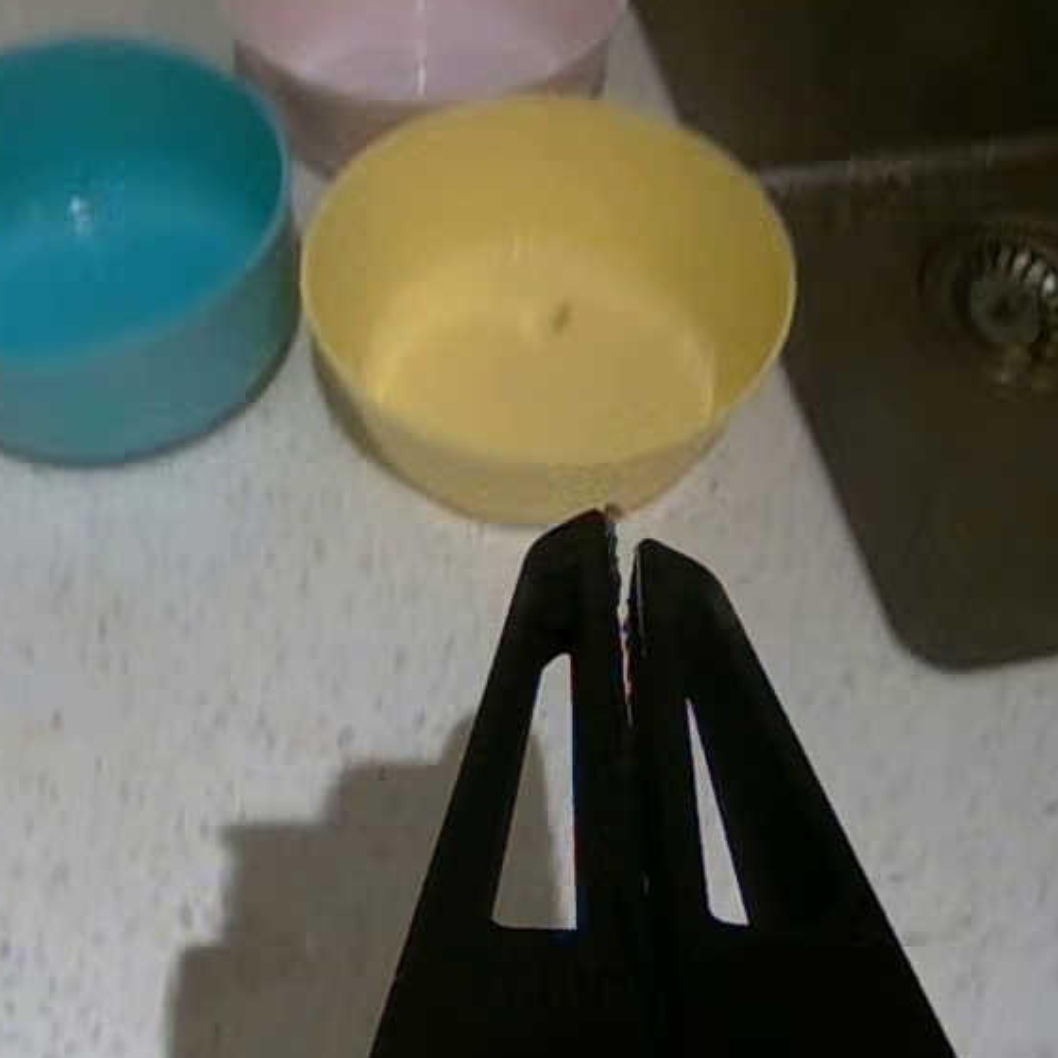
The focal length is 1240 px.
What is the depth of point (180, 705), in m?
0.291
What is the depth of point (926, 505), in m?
0.324
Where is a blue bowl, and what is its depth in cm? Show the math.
Position in the image: (61, 238)
Endpoints: (47, 42), (75, 464)
Span in the image = √((75 − 47)² + (464 − 42)²) = 423 px
Real span ≈ 11.5 cm
Distance from the camera = focal length × real span ÷ span in the image = 1240 × 11.5 ÷ 423 = 33.7 cm
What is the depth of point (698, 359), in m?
0.334
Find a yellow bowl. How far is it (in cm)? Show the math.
Position in the image: (543, 308)
Endpoints: (396, 473), (670, 121)
Span in the image = √((670 − 396)² + (473 − 121)²) = 446 px
Real span ≈ 11.7 cm
Distance from the camera = focal length × real span ÷ span in the image = 1240 × 11.7 ÷ 446 = 32.5 cm
